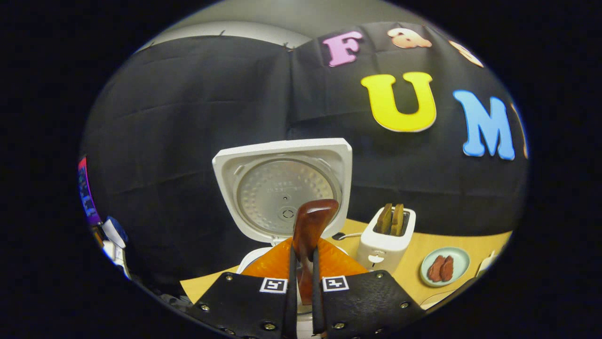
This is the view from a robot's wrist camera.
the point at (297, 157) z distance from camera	22.3 centimetres
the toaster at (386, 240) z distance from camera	26.3 centimetres
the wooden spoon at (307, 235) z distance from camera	9.6 centimetres
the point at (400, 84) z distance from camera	43.0 centimetres
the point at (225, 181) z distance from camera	21.8 centimetres
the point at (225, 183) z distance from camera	21.9 centimetres
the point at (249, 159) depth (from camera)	21.9 centimetres
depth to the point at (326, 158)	22.9 centimetres
